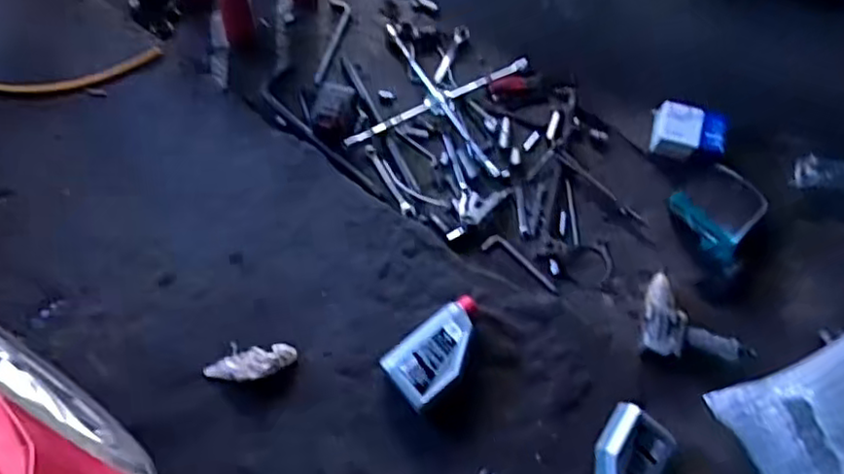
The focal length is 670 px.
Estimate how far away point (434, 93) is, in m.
1.59
